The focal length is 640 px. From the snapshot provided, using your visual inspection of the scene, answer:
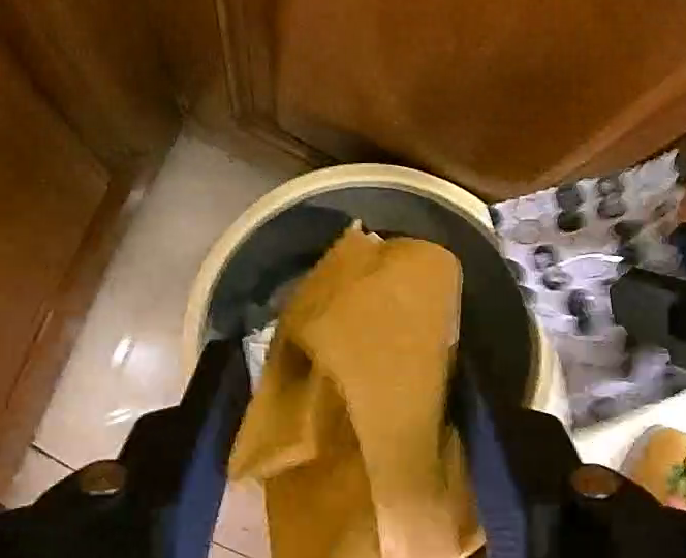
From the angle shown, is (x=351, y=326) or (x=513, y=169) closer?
(x=351, y=326)

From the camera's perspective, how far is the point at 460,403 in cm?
11.5

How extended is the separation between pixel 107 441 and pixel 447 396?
552mm

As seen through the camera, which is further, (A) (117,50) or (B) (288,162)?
(B) (288,162)

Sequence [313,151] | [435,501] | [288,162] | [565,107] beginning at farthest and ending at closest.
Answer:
1. [288,162]
2. [313,151]
3. [565,107]
4. [435,501]

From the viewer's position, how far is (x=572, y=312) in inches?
6.07

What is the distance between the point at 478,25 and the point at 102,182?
326 mm

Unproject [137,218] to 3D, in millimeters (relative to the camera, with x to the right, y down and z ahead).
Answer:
(-204, -57, 613)

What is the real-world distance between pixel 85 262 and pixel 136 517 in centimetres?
48.0

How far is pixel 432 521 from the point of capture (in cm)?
10.5

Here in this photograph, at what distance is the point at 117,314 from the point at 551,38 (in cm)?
49.1

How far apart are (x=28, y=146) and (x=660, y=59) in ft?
1.05

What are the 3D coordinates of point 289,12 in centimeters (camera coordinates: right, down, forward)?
(-3.0, -14.6, 33.0)

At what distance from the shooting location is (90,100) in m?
0.38

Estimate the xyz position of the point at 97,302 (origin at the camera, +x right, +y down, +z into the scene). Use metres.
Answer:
(-0.241, 0.027, 0.600)

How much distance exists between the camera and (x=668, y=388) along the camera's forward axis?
15.4 cm

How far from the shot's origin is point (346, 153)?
50.7 centimetres

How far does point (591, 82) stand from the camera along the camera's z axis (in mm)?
259

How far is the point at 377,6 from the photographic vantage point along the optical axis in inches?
11.33

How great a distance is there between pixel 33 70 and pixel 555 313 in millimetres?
275

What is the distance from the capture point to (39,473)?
0.57 metres

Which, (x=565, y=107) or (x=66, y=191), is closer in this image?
(x=565, y=107)

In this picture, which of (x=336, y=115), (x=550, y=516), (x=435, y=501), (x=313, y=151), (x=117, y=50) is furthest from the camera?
(x=313, y=151)
